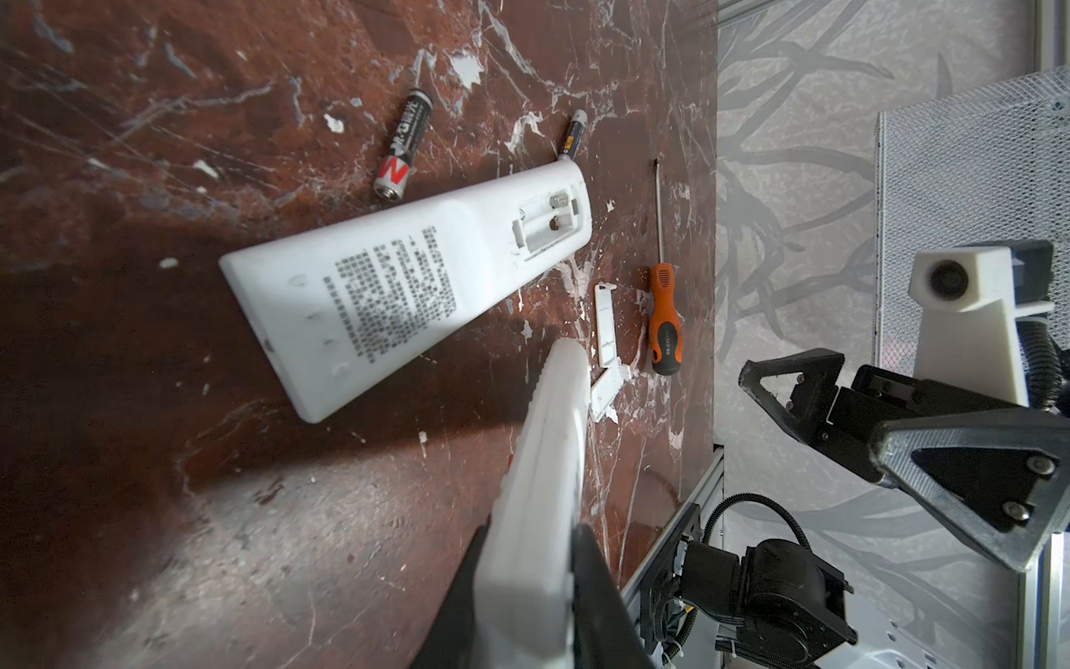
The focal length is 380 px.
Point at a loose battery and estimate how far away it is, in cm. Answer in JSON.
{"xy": [403, 151], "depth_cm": 13.9}
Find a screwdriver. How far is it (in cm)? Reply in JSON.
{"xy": [664, 324], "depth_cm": 35.8}
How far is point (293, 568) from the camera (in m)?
0.120
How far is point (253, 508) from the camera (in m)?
0.111
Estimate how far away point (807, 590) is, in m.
0.342
